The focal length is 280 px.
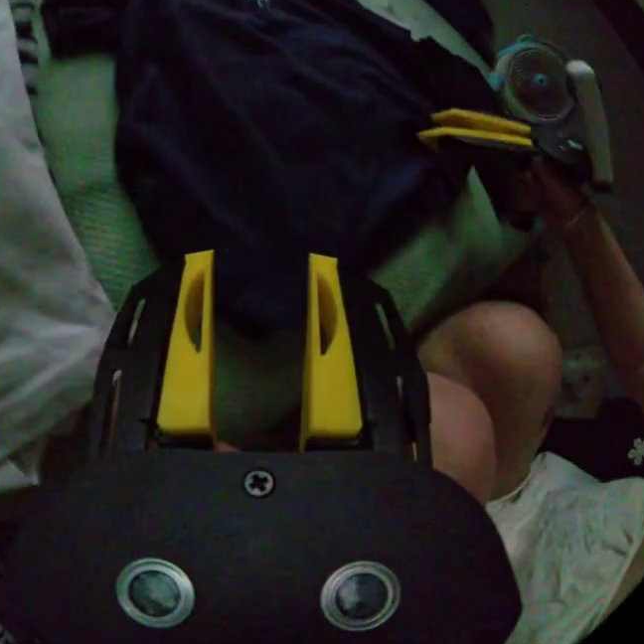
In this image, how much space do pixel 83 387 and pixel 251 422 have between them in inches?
7.33

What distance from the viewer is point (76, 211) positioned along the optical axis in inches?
7.68

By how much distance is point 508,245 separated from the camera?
0.644m

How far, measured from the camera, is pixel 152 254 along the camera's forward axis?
0.800ft

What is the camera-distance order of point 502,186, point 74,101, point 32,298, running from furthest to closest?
point 502,186 > point 74,101 > point 32,298

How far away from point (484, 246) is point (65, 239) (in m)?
0.683

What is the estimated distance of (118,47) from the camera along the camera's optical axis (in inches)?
7.09

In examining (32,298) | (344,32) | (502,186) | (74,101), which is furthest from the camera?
(502,186)

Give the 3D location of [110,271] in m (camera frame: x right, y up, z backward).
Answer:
(-0.209, 0.044, -0.222)

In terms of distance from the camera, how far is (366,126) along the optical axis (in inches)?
14.56

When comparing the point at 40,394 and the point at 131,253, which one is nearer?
the point at 40,394

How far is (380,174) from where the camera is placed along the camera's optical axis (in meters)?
0.383

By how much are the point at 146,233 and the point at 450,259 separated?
47.3 centimetres

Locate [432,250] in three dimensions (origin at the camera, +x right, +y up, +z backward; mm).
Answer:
(189, 111, -447)

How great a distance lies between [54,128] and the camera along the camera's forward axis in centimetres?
16.0

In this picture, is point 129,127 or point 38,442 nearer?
point 38,442

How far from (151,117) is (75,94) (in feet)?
0.406

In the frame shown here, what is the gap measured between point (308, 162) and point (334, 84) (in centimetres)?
16.8

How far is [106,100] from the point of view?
193 millimetres

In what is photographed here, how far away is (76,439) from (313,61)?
0.618 metres

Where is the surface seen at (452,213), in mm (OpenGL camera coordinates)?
(256, 192, -481)

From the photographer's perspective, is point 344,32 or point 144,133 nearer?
point 144,133

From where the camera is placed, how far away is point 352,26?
0.374m
